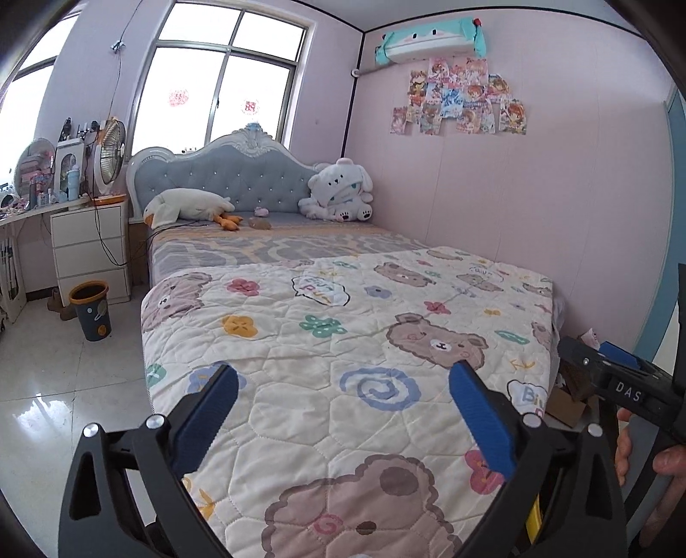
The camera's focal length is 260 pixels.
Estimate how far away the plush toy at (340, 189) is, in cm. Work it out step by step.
Actual size ≈ 55.0 cm
Edge pixels: (310, 189), (371, 189)
Size in pixels = 371 - 310 = 61 px
Depth = focal length * actual size / size in pixels = 260 * 55.0 / 61 = 234.4 cm
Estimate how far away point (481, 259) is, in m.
1.61
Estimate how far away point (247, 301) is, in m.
0.55
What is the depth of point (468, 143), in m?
1.58
